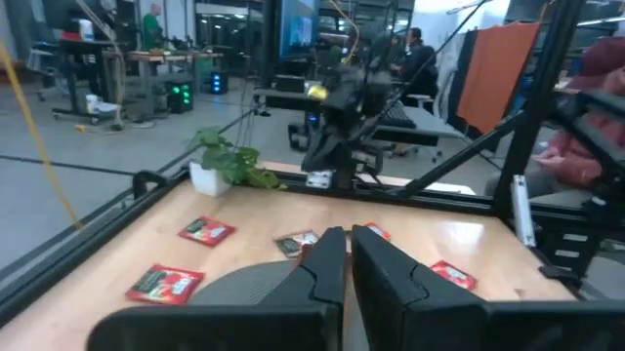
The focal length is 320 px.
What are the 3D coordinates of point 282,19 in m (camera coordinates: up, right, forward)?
(0.549, -0.111, 1.079)

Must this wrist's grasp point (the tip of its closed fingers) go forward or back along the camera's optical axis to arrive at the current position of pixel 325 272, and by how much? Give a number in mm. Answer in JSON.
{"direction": "back", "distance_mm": 40}

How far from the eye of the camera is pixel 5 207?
6.599 ft

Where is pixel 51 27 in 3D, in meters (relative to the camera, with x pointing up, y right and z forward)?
(1.725, -3.007, 3.569)

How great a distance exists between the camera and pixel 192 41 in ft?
15.027

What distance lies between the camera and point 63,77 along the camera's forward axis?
3.945m

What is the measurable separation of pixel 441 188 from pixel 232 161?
0.543 m

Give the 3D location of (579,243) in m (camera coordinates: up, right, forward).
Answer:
(-0.145, 0.593, 0.702)

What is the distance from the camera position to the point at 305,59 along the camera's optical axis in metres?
1.295

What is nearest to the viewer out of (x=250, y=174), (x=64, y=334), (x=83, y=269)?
(x=64, y=334)

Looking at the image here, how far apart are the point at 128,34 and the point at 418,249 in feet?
15.209

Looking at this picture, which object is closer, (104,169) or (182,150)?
(104,169)

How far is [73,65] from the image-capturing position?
12.566 ft

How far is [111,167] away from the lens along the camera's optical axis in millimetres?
2740

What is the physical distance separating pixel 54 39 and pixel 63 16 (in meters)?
0.374

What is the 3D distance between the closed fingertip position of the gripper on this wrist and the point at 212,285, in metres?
0.367

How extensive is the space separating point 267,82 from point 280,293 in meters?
1.224

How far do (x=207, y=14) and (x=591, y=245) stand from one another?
505.2 centimetres

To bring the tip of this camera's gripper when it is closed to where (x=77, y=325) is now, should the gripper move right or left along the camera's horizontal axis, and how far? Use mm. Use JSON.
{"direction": "left", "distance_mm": 272}

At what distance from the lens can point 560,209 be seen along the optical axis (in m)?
0.736

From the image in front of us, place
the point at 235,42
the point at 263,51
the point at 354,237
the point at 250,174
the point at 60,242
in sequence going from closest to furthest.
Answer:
the point at 354,237, the point at 250,174, the point at 263,51, the point at 60,242, the point at 235,42

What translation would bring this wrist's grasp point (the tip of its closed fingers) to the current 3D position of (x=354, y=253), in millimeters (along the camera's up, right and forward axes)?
(-3, 2, -16)

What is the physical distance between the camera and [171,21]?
436.2cm

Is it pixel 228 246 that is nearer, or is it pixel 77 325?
pixel 77 325

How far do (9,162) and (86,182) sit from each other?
2.702ft

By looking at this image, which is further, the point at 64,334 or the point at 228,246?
the point at 228,246

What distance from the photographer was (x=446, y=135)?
1.187m
